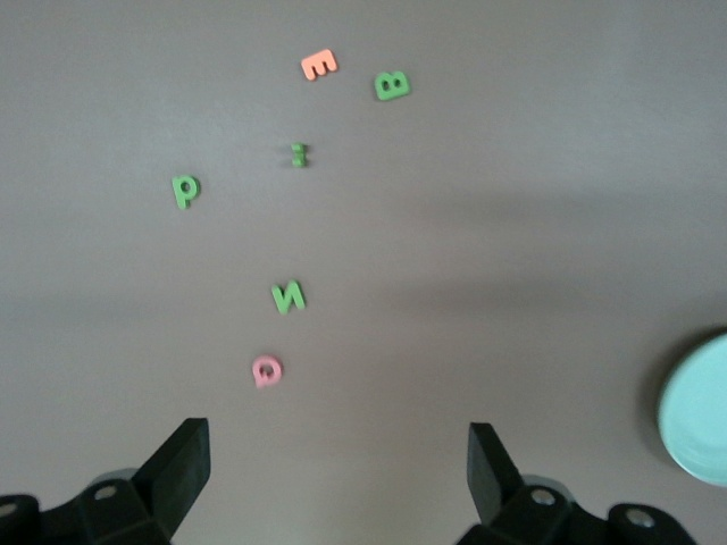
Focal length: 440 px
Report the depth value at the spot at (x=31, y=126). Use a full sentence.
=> The distance between the camera and the spot at (x=31, y=126) comes out to 452 mm.
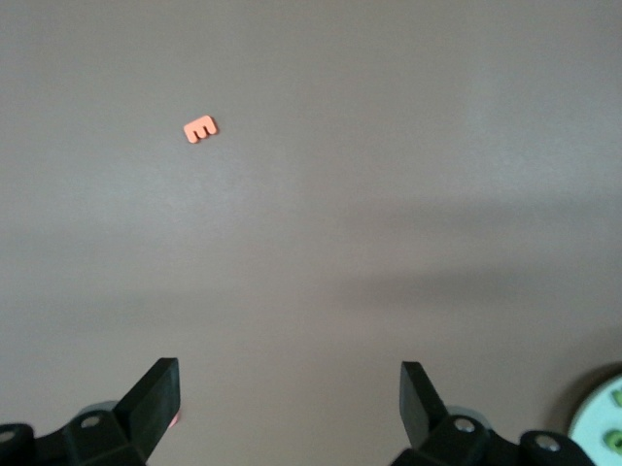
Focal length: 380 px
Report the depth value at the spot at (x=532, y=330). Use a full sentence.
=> The distance between the camera and the spot at (x=532, y=330) comes out to 421 mm.
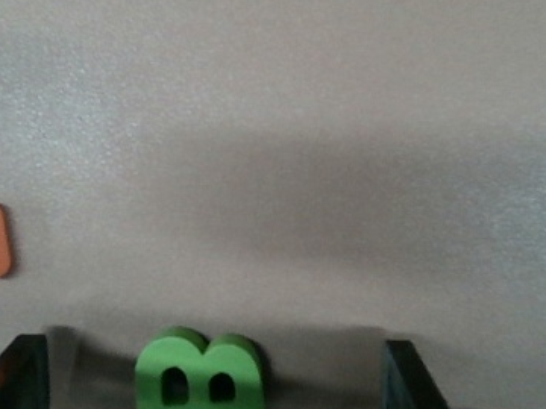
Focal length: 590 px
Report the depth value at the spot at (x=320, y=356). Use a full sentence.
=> The distance between the camera and the spot at (x=320, y=356) comes out to 157 mm.
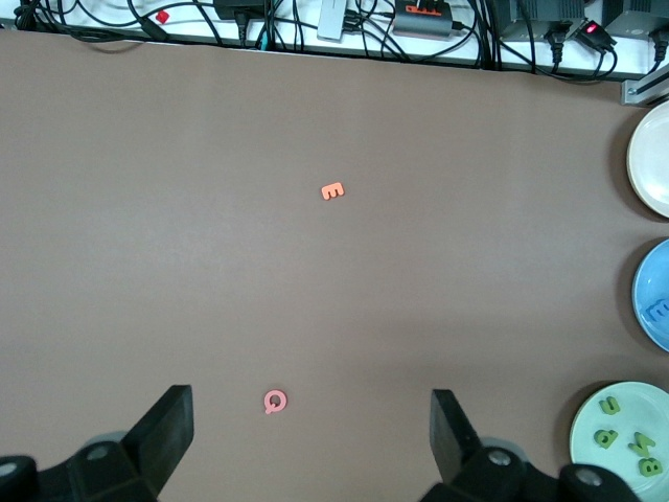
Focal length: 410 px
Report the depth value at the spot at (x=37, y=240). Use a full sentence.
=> The distance between the camera and the spot at (x=37, y=240) comes out to 616 mm.
